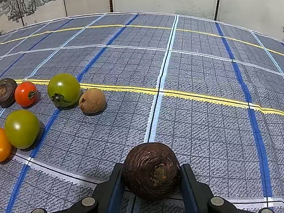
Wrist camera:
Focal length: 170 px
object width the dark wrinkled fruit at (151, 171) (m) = 0.04
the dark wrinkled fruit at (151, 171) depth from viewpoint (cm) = 10
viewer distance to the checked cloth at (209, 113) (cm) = 17
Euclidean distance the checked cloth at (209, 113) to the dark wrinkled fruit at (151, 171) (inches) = 4
